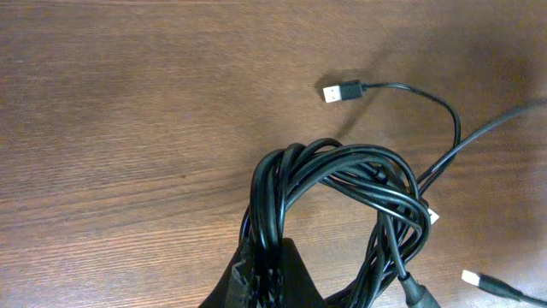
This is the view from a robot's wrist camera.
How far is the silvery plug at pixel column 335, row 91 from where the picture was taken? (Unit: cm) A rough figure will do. 23
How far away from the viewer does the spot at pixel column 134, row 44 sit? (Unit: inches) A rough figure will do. 8
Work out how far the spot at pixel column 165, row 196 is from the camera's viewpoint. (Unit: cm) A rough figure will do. 21
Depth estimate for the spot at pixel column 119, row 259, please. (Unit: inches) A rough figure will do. 8
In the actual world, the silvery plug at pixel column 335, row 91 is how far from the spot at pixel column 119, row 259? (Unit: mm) 208
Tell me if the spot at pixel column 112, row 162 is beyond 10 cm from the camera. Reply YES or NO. YES.
